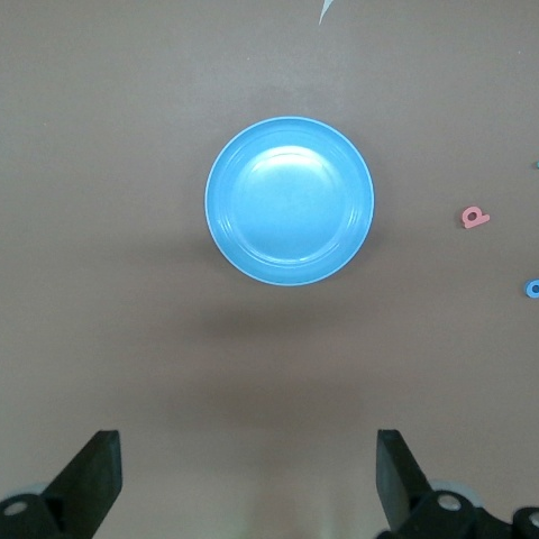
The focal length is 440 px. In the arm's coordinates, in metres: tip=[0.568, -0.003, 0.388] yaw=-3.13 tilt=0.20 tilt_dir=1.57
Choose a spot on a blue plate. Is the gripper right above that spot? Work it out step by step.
Blue plate: pixel (290, 190)
Where the gripper would land: (269, 234)
Offset right in the image ≈ 0.027 m
Offset up in the image ≈ 0.053 m
Image right, in the arm's axes = (cos(yaw), sin(yaw)) = (cos(-3.13), sin(-3.13)) = (-1.000, -0.012)
Image up, in the arm's axes = (-sin(yaw), cos(yaw)) = (0.012, -1.000)
Move = offset right × image right + offset up × image up = 0.027 × (-1.000, -0.012) + 0.053 × (0.012, -1.000) = (-0.026, -0.053) m
Target = tip + move = (0.568, -0.003) + (-0.026, -0.053) = (0.542, -0.056) m
Distance to move = √((-0.026)² + (-0.053)²) = 0.059 m
Lined up (within 0.02 m)? 0.059 ≥ 0.02, so no
